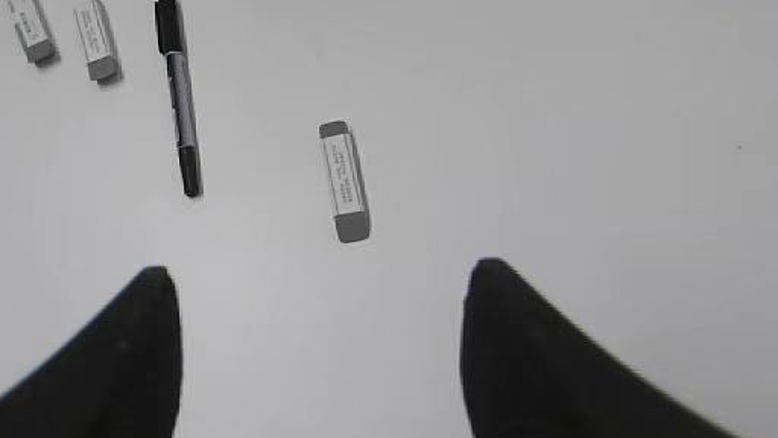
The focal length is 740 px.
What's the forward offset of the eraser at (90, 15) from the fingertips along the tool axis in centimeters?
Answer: 35.1 cm
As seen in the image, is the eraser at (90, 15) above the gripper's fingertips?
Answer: yes
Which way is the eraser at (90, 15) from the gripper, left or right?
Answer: left
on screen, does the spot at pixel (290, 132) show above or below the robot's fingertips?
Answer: above
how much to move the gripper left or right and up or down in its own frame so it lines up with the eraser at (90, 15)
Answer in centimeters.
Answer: left: 13.4 cm, down: 3.3 cm
